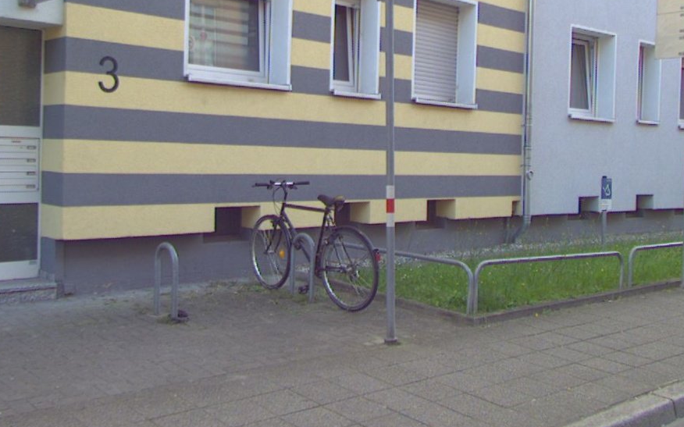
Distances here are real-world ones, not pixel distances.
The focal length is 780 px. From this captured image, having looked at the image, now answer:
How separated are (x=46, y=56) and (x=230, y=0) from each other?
217 cm

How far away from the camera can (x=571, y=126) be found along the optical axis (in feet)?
38.6

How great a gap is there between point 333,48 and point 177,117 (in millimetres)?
2115

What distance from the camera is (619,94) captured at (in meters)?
12.6

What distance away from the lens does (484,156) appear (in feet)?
34.3

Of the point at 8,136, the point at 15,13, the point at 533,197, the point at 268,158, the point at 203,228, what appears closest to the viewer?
the point at 15,13

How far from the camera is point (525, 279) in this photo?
7.81 metres

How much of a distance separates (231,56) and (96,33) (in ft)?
5.72

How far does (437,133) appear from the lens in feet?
32.0

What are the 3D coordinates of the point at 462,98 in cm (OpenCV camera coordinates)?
(160, -148, 1038)

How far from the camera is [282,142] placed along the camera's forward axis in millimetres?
7965

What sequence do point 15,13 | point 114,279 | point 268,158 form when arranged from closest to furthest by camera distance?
point 15,13 → point 114,279 → point 268,158

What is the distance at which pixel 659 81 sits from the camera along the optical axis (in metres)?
13.4

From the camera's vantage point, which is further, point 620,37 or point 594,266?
point 620,37

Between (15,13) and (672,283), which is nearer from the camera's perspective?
(15,13)

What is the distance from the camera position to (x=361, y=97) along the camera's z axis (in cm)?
883

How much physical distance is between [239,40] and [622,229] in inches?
310

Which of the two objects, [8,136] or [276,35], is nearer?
[8,136]

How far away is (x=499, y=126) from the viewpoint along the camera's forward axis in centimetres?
1063

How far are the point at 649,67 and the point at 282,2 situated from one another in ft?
26.8

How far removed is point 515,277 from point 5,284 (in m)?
4.76

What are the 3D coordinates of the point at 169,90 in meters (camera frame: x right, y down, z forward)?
(-1.61, -1.10, 7.07)

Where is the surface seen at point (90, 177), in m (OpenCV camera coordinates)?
(-2.16, -0.30, 6.56)
